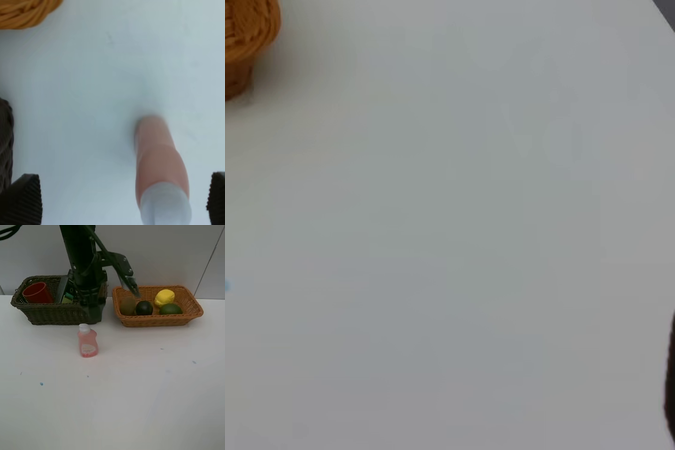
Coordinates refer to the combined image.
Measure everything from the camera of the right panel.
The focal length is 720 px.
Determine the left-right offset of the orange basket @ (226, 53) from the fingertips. Left: 9.4 centimetres
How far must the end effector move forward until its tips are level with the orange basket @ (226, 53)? 36.3 centimetres
